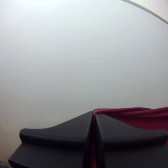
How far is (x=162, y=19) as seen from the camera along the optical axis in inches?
28.28

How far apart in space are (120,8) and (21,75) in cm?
83.1

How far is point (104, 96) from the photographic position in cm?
66.9

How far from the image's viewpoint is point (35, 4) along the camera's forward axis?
1.723 ft

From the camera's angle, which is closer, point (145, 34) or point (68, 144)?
point (68, 144)

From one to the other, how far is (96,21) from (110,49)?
21.1cm

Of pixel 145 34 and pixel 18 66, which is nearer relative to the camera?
pixel 18 66

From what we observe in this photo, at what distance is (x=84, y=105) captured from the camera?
65.0cm

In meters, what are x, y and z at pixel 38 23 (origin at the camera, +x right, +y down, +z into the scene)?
(-0.289, -0.372, 0.550)

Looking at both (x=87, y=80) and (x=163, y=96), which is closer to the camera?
(x=87, y=80)

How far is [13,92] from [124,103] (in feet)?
2.439

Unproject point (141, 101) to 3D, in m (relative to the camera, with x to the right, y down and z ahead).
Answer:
(0.437, 0.138, 0.735)

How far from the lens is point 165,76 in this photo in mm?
776

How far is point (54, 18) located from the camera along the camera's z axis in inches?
22.24

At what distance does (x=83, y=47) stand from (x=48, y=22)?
28.1 cm

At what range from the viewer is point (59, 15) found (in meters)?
0.569

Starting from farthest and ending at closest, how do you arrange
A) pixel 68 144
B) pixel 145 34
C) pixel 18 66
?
pixel 145 34
pixel 18 66
pixel 68 144

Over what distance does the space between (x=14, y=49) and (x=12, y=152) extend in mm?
734

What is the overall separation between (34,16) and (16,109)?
59.7 centimetres

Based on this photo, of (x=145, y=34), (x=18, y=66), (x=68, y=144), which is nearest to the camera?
(x=68, y=144)

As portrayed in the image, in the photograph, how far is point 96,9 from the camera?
602 millimetres

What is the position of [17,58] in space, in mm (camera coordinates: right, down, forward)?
(-404, -155, 547)

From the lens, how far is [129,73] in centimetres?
69.1
